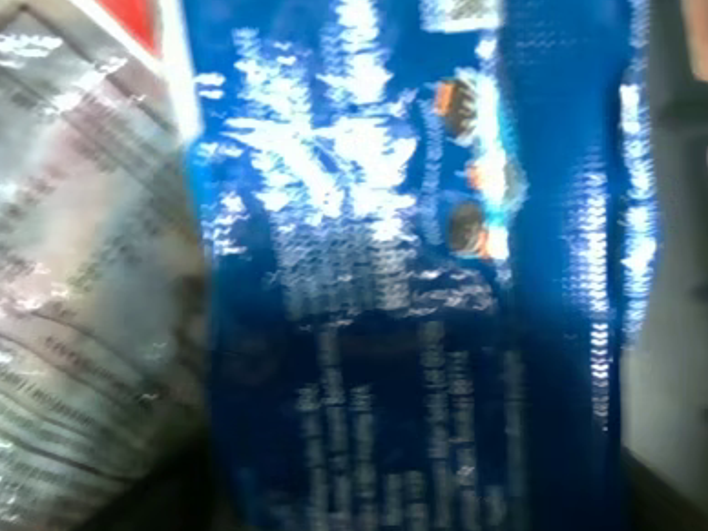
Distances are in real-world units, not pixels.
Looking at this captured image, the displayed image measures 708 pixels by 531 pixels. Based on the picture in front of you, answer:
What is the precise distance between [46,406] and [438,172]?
0.061 metres

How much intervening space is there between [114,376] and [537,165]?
0.205 ft

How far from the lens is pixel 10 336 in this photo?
0.078 meters

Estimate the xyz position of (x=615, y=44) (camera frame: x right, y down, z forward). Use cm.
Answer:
(2.9, -2.4, 6.3)

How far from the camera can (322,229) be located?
6.8cm

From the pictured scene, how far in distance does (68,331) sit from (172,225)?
1.9cm

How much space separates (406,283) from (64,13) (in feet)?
0.172

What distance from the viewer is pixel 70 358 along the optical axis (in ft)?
0.267

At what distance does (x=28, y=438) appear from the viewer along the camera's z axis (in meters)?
0.081

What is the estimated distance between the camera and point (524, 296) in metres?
0.068

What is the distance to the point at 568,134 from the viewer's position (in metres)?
0.065

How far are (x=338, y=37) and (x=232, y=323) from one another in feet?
0.113

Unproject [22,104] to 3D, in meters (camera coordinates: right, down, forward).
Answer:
(-0.040, -0.019, 0.074)

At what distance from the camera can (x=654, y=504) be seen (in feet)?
0.233

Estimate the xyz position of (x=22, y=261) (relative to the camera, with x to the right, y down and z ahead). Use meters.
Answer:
(-0.042, 0.000, 0.077)

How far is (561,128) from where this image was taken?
6.5 cm

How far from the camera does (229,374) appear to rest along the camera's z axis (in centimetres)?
7.2
